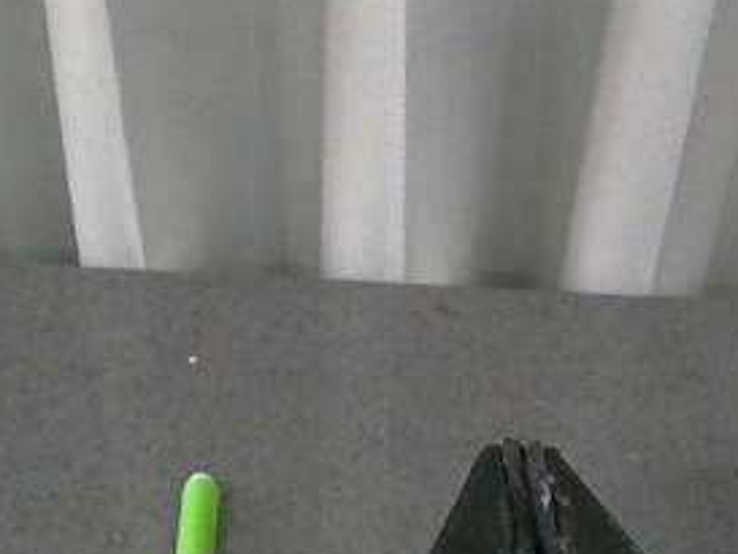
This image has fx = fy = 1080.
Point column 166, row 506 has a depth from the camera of 48 centimetres.
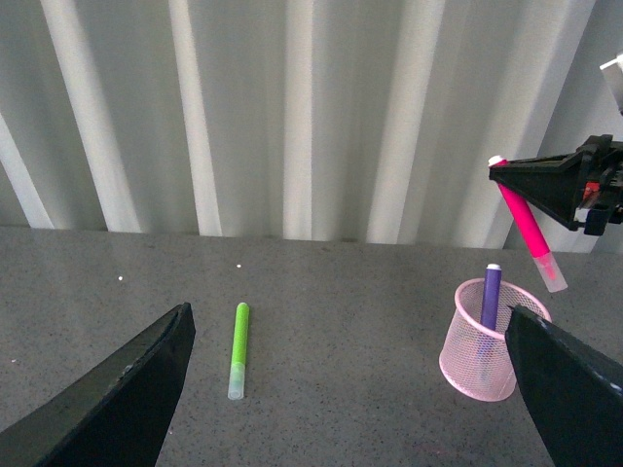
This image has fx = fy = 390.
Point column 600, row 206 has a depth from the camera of 27 centimetres.
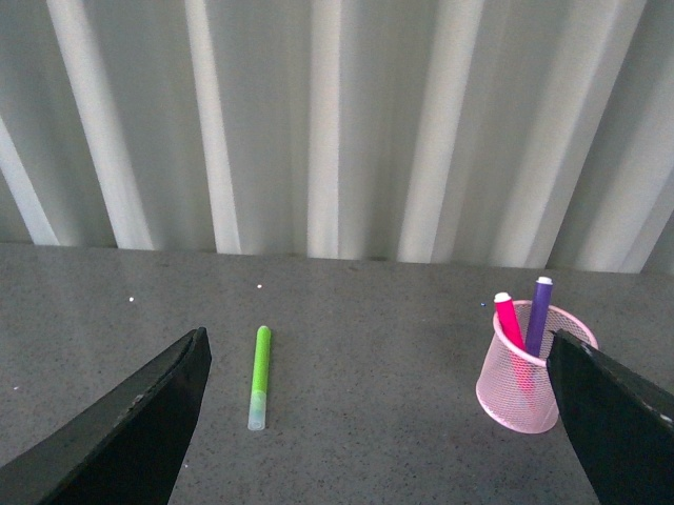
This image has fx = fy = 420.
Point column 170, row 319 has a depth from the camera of 52 centimetres.
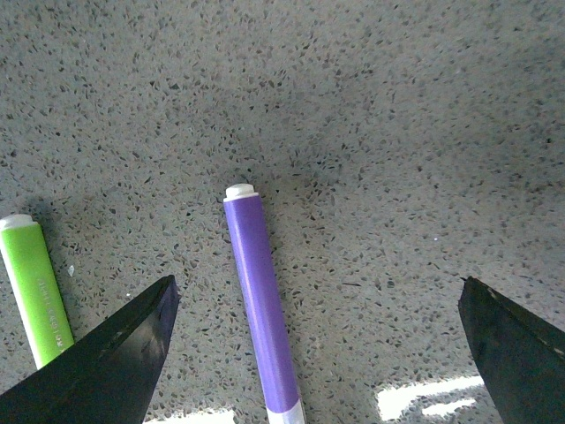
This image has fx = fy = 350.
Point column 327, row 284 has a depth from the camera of 16 centimetres.
